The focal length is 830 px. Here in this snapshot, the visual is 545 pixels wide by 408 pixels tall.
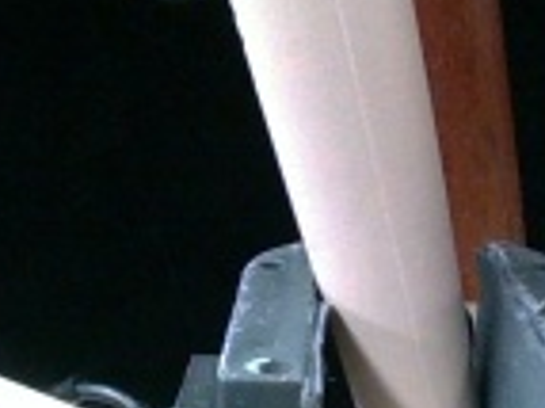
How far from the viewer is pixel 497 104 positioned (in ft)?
0.454

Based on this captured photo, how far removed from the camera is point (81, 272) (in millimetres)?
1220

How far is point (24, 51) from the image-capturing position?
3.577 feet

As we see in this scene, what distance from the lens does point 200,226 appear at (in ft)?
3.989

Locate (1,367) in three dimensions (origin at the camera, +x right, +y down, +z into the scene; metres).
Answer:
(-0.407, 0.249, 1.264)

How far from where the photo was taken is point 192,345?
1.289 metres

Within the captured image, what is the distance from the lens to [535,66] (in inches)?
47.43

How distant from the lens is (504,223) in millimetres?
138

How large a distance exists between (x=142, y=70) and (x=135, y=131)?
0.085 m

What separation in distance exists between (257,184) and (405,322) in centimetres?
111.5

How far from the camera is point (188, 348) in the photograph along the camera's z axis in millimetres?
1290

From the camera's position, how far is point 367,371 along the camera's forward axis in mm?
93

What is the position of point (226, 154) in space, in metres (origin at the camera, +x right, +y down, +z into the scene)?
(-0.062, -0.068, 1.179)

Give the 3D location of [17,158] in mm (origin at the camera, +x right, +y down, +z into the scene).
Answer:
(-342, -60, 1144)

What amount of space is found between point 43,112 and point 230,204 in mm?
284

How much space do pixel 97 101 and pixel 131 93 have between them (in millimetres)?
46

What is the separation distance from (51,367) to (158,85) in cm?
47.0

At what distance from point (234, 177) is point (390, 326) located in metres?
1.107
